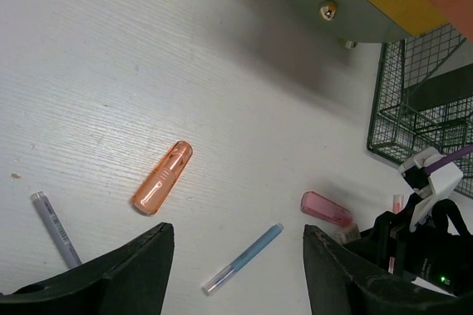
Does the pink pen at pixel <317, 205> lie left or right of the jaws?
A. right
B. left
A

Should the TCP slide left or right to align with the orange cap?
A. right
B. left
B

How far in front of the tool tip does the orange cap sit along the gripper's axis, ignoring sideways offset?
A. 2.7 cm
B. 11.8 cm
C. 5.7 cm
B

How far forward is the blue pen at pixel <220, 278>, measured from the fingertips along where the gripper points?
A. 7.5 cm
B. 3.7 cm
A

